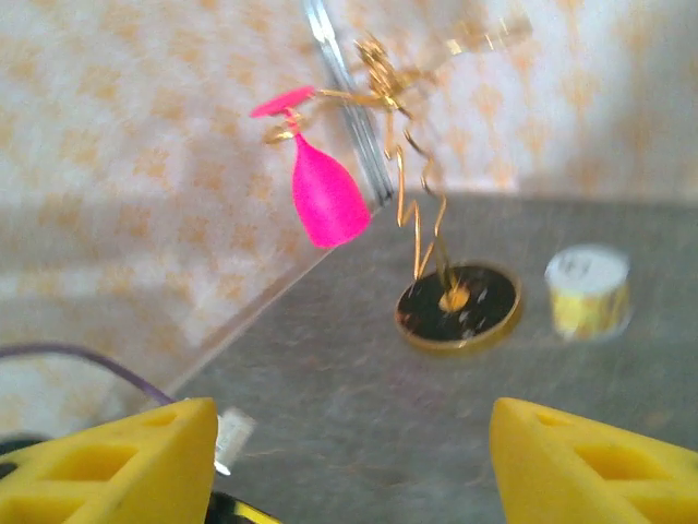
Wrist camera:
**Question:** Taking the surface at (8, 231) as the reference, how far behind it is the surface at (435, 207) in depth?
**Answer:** Something like 24.8 centimetres.

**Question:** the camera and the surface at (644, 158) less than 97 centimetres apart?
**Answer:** Yep.

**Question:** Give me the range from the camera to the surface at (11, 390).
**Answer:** Somewhere near 57.2 centimetres.

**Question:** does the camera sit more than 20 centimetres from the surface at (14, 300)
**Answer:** Yep.

